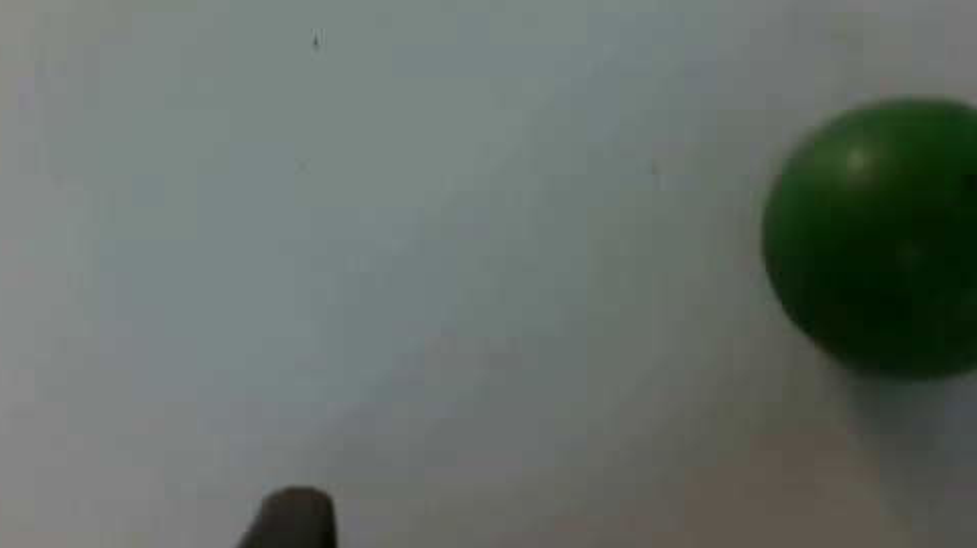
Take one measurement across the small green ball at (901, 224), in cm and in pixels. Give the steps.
Physical size ~ 4.1 cm
Edge pixels: (901, 98), (901, 378)
Size in pixels = 378 - 98 = 280 px
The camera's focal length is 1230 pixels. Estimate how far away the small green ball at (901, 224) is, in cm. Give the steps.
Depth = focal length * physical size / size in pixels = 1230 * 4.1 / 280 = 18.0 cm
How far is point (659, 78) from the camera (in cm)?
22.5
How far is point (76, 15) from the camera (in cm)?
23.0
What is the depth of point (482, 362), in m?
0.207
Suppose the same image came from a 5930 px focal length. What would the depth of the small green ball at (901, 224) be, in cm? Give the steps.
Depth = focal length * physical size / size in pixels = 5930 * 4.1 / 280 = 86.8 cm
